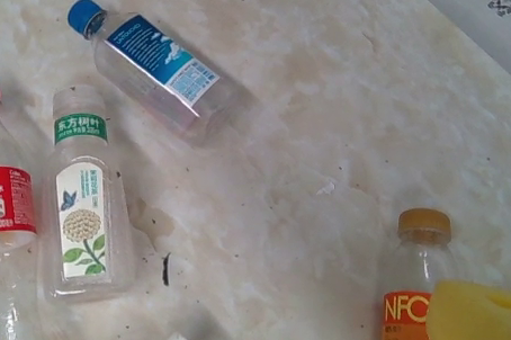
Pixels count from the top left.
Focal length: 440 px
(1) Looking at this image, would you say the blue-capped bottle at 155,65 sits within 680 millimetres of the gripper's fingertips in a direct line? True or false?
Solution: true
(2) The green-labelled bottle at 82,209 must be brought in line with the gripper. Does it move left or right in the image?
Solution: right
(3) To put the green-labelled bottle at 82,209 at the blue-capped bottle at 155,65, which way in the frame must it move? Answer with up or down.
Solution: up
